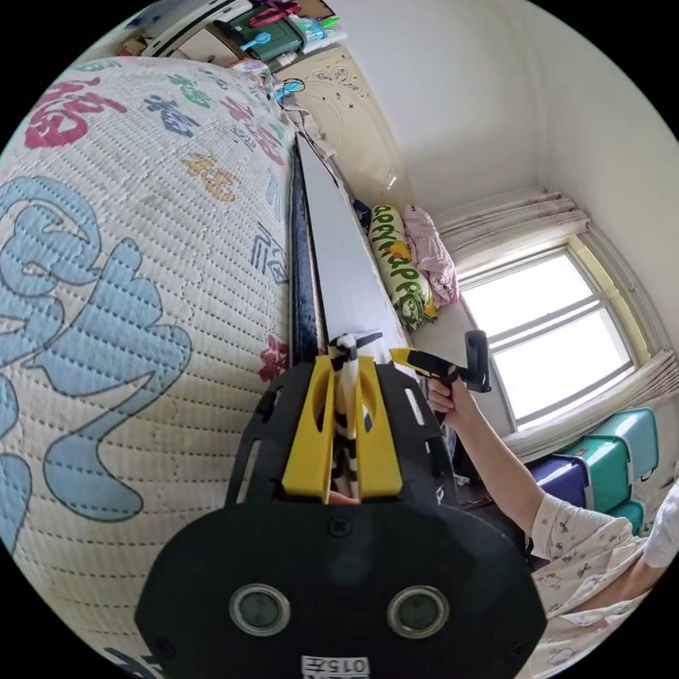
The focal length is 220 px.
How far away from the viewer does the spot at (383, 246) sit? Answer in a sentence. Measured from the camera, the spot at (383, 246) is 1.777 m away.
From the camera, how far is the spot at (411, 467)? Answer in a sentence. The z-distance from the camera to the spot at (411, 467) is 0.062 m.
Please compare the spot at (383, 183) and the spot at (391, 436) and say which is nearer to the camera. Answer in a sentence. Of the spot at (383, 183) and the spot at (391, 436), the one in front from the camera's view is the spot at (391, 436).
